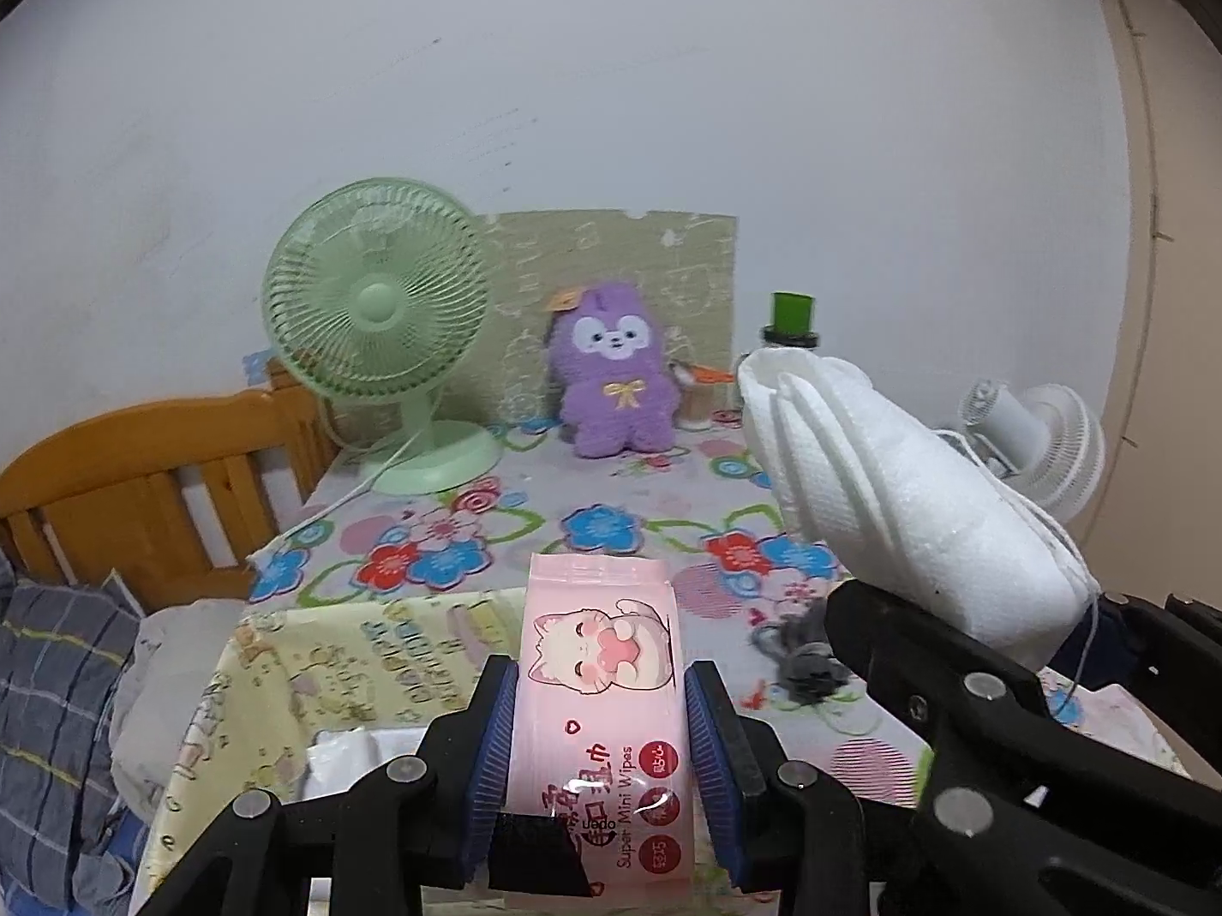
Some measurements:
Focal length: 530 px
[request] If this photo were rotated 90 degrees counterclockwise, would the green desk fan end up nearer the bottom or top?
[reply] bottom
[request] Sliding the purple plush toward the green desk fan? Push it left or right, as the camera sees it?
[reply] left
